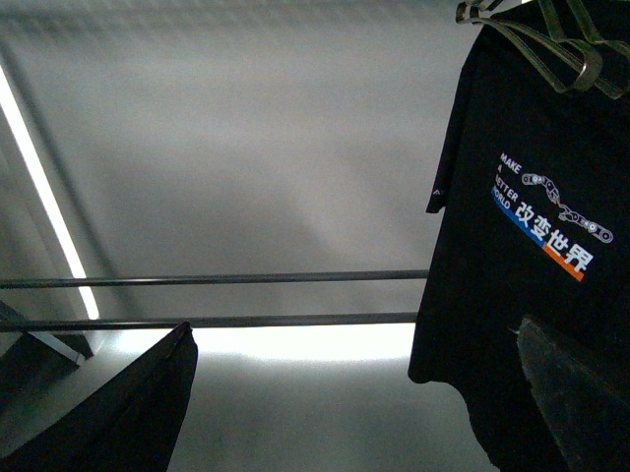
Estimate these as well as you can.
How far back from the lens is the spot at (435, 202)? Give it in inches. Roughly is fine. 29 in.
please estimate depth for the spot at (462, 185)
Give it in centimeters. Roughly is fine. About 67 cm.
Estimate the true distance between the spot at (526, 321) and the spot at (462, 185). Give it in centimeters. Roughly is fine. Close to 62 cm.
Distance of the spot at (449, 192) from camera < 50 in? yes
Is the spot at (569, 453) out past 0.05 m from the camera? yes
